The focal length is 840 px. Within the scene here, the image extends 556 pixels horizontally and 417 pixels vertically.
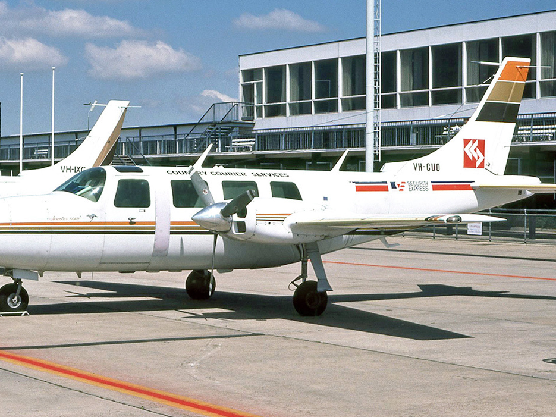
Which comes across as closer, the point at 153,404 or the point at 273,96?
the point at 153,404

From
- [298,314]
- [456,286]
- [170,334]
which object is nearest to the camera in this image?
[170,334]

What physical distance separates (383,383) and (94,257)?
261 inches

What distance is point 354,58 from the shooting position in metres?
52.4

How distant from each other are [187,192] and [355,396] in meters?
7.28

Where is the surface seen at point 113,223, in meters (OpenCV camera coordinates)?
(-2.87, 0.27, 14.68)

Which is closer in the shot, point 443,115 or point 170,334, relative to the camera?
point 170,334

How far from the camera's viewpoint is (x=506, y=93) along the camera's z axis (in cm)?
2098

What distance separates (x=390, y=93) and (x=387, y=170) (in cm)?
3282

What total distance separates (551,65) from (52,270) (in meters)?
35.9

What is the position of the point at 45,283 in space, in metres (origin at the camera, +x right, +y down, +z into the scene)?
(-5.63, 1.81, 20.38)

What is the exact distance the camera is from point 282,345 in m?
12.4

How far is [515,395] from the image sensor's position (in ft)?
30.3

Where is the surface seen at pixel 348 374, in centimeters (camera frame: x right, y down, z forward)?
(86, 203, 1035)

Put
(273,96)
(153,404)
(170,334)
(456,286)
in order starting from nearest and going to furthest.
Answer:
1. (153,404)
2. (170,334)
3. (456,286)
4. (273,96)

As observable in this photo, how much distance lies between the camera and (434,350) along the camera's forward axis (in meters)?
12.1

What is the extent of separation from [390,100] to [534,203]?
1143cm

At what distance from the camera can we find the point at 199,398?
353 inches

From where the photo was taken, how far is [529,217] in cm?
3744

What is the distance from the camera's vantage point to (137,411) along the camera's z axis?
27.1ft

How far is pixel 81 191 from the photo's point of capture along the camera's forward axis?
585 inches

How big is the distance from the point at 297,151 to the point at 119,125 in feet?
58.4

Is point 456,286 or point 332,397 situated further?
point 456,286
